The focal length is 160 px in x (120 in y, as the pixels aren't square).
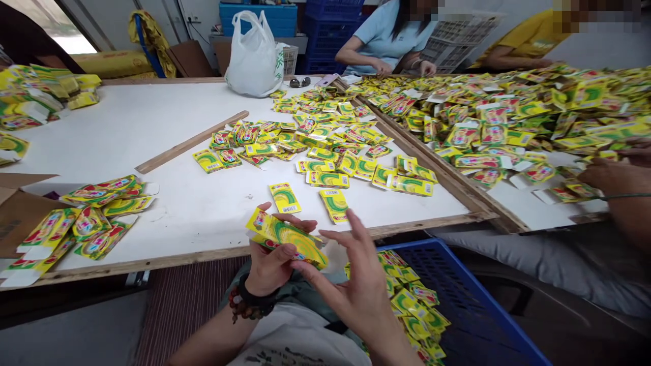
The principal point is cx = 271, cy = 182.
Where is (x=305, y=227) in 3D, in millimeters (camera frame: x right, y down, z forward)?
(47, 82, 219)

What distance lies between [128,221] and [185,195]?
5.42 inches

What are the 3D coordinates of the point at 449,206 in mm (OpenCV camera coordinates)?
(493, 86, 438)

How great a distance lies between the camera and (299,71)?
217.2 centimetres

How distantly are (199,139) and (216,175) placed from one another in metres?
0.206

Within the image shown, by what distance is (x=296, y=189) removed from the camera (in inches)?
17.67

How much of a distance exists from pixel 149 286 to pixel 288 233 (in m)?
1.070

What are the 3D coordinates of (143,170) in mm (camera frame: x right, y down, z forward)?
(-380, -47, 472)

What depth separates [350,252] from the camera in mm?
164

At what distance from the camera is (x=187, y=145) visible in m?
0.529

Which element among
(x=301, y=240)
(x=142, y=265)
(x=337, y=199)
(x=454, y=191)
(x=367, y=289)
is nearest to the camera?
(x=367, y=289)

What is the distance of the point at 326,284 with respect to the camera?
16.2 cm

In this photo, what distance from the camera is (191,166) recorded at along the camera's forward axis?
490 millimetres

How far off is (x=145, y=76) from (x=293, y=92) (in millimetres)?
1470

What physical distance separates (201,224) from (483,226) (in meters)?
0.911

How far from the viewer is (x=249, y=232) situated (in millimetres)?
177

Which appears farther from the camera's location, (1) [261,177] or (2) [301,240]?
(1) [261,177]

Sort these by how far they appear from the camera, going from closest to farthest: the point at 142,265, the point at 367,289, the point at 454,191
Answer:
1. the point at 367,289
2. the point at 142,265
3. the point at 454,191

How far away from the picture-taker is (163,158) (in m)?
0.501

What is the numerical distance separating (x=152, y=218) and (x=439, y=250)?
1030 mm

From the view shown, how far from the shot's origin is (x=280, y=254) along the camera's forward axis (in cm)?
17.0

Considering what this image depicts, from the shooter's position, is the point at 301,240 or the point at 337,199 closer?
the point at 301,240

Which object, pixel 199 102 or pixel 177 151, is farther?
pixel 199 102
